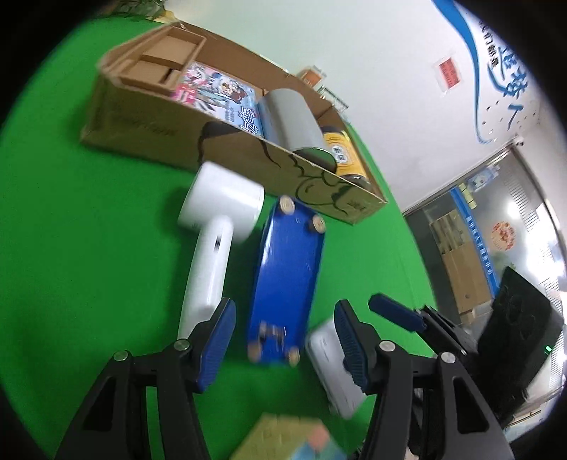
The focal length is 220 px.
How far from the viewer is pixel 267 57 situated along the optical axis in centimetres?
64.6

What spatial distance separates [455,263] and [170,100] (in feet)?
8.234

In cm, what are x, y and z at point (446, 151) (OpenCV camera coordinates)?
(134.9, -76.9, 132.6)

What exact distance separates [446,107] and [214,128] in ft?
5.146

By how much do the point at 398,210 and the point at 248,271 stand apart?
654 millimetres

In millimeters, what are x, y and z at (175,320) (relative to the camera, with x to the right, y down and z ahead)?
(-76, 53, 133)

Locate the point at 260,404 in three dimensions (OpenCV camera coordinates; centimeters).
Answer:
(-1.9, 12.6, 13.8)

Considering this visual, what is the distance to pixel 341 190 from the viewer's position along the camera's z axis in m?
0.263

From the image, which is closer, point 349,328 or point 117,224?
point 349,328

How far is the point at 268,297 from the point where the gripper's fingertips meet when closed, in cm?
2.4

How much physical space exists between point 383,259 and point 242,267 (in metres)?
0.311

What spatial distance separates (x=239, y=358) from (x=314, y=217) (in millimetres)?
131

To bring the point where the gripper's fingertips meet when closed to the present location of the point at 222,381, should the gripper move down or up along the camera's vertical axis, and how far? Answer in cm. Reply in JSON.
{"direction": "down", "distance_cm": 6.5}

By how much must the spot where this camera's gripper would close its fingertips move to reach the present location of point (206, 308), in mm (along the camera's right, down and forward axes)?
(-46, 3, -10)

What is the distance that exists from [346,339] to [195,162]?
0.604ft

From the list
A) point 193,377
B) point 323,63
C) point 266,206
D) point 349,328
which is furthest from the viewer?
point 323,63

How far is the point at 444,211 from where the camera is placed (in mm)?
1908

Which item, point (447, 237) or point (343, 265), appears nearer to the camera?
point (343, 265)

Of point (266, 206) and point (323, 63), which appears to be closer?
point (266, 206)

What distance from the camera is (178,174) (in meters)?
0.184

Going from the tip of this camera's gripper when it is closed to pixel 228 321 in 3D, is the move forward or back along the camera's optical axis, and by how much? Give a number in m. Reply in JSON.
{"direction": "back", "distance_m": 0.028}

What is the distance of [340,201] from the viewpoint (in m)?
0.286

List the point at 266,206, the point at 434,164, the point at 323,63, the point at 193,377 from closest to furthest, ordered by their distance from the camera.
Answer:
the point at 193,377 → the point at 266,206 → the point at 323,63 → the point at 434,164

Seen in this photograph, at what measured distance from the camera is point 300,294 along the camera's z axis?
167 mm

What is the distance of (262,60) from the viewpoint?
329 millimetres

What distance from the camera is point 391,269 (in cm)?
40.4

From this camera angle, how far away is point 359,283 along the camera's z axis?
0.300m
